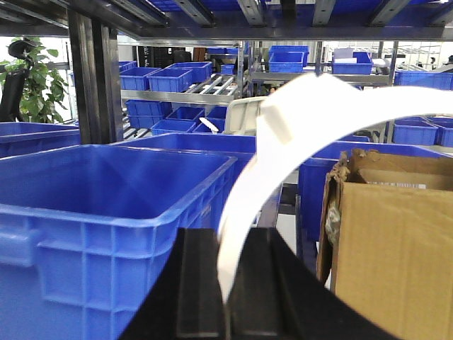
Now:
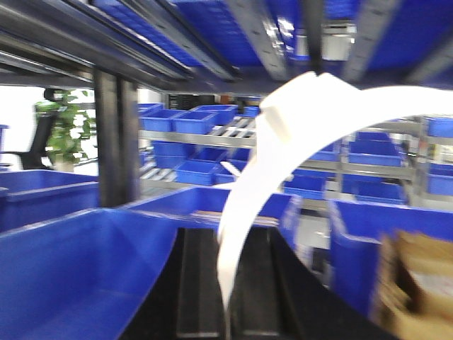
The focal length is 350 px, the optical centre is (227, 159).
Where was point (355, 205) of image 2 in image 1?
hidden
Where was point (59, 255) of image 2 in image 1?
[54, 181]
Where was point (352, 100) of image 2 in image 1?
on the gripper
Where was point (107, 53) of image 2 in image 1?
out of view
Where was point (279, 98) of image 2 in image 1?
on the gripper
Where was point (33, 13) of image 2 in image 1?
out of view
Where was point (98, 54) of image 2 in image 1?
out of view
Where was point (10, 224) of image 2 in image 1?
out of view
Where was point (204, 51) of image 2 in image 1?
out of view
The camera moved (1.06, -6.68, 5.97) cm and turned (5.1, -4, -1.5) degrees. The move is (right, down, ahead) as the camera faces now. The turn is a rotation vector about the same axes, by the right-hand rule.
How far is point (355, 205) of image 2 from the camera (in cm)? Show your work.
Match in image 1: hidden, so can't triangulate
Depth ≈ 90.8 cm
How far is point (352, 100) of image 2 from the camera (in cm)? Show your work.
Match in image 1: it moves with the camera, so can't triangulate
Depth ≈ 10.0 cm
